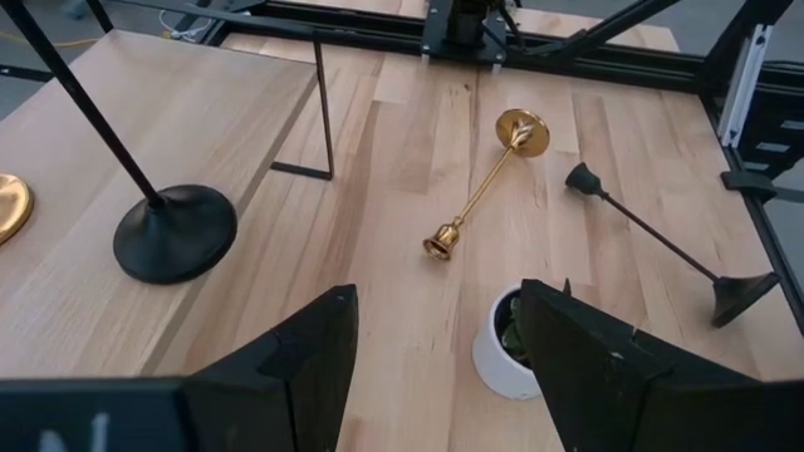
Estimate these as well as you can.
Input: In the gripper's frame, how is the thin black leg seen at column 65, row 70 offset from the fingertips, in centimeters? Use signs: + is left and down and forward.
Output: [13.9, -6.0, 6.6]
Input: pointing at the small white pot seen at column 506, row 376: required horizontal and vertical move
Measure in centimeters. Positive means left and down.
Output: [-6.7, 15.5]
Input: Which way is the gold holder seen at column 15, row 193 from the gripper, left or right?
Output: left
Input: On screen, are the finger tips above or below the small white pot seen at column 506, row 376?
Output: above
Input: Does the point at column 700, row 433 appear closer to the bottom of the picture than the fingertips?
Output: yes
